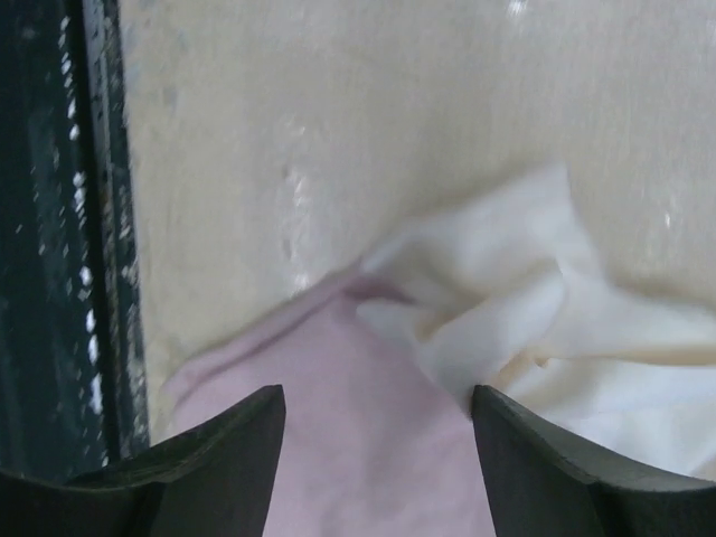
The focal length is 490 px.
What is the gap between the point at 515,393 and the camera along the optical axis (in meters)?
0.182

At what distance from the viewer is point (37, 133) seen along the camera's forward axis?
195mm

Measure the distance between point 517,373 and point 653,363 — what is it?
0.162 feet

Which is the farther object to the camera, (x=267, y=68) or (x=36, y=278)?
(x=36, y=278)

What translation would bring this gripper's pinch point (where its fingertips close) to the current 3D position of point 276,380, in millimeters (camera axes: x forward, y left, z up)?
(62, 40, -10)

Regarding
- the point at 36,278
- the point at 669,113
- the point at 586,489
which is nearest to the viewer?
the point at 586,489

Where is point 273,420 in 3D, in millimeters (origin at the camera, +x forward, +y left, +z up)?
(124, 21, -38)

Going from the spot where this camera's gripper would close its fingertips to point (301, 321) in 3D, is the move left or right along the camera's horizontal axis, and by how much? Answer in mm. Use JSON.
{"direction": "left", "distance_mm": 28}

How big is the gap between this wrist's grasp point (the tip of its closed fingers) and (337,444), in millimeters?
78

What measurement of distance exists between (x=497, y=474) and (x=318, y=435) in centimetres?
12.0

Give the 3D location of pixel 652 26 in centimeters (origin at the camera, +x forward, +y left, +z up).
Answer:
(14.4, -9.1, 7.4)

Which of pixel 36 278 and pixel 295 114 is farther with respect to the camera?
pixel 36 278

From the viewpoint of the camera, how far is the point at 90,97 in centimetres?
18.8

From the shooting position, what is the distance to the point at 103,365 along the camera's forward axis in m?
0.223

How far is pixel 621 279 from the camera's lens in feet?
0.547

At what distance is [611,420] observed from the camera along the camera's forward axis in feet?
0.594

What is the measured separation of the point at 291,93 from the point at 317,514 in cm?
18.4

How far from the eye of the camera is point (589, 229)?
0.165 m

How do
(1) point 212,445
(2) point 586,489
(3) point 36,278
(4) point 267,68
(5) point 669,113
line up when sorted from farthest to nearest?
(3) point 36,278 → (4) point 267,68 → (5) point 669,113 → (1) point 212,445 → (2) point 586,489

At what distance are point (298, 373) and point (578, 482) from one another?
0.150 m

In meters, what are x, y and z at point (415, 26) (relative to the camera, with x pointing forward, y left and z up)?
(0.159, -0.019, 0.079)

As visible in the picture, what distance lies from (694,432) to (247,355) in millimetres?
180

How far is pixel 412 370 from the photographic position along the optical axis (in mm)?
194

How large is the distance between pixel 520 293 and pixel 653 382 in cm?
5.9

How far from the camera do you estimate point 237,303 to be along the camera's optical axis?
0.662 ft

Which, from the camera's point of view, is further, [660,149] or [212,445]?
[660,149]

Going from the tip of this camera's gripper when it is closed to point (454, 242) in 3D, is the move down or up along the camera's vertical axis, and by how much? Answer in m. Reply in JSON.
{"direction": "up", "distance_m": 0.047}
